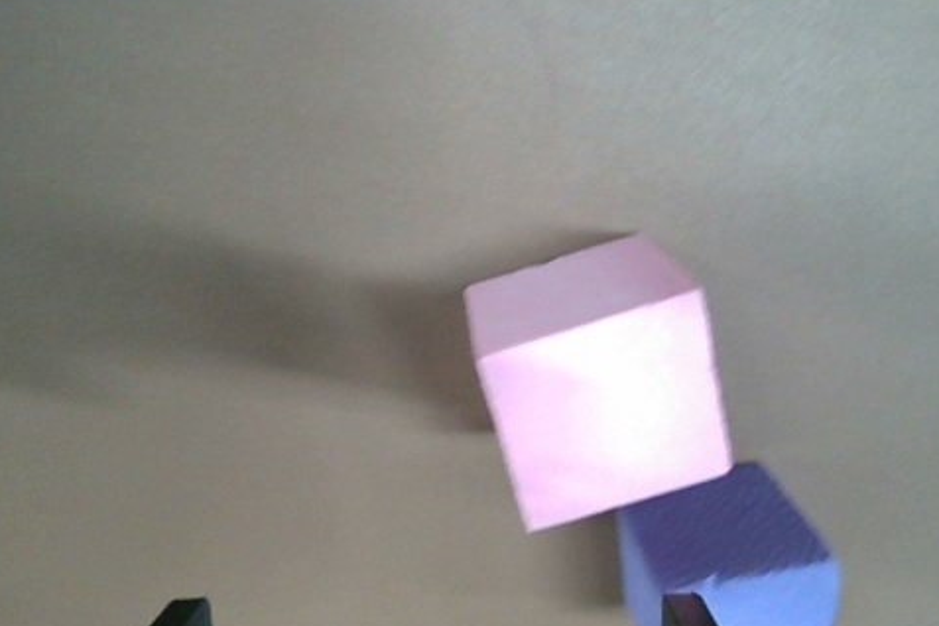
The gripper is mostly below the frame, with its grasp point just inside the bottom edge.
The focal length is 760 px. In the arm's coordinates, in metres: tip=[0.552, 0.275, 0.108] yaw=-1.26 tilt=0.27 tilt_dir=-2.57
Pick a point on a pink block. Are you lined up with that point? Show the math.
Pink block: pixel (593, 345)
Going straight down, the gripper lands at: (434, 386)
Gap right in the image ≈ 0.043 m
Gap up in the image ≈ 0.039 m
Image right, in the arm's axes = (cos(yaw), sin(yaw)) = (cos(-1.26), sin(-1.26)) = (0.306, -0.952)
Image up, in the arm's axes = (-sin(yaw), cos(yaw)) = (0.952, 0.306)
Move = gap right × image right + gap up × image up = 0.043 × (0.306, -0.952) + 0.039 × (0.952, 0.306) = (0.050, -0.029) m
Goal = tip + move = (0.552, 0.275) + (0.050, -0.029) = (0.602, 0.246) m
Length of the move = √(0.050² + (-0.029)²) = 0.058 m
Lined up (within 0.02 m)? 0.058 ≥ 0.02, so no
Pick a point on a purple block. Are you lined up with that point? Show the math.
Purple block: pixel (729, 540)
Going straight down, the gripper lands at: (434, 386)
Gap right in the image ≈ 0.098 m
Gap up in the image ≈ -0.046 m
Image right, in the arm's axes = (cos(yaw), sin(yaw)) = (cos(-1.26), sin(-1.26)) = (0.306, -0.952)
Image up, in the arm's axes = (-sin(yaw), cos(yaw)) = (0.952, 0.306)
Move = gap right × image right + gap up × image up = 0.098 × (0.306, -0.952) + (-0.046) × (0.952, 0.306) = (-0.014, -0.107) m
Goal = tip + move = (0.552, 0.275) + (-0.014, -0.107) = (0.538, 0.168) m
Length of the move = √((-0.014)² + (-0.107)²) = 0.108 m
Lined up (within 0.02 m)? 0.108 ≥ 0.02, so no
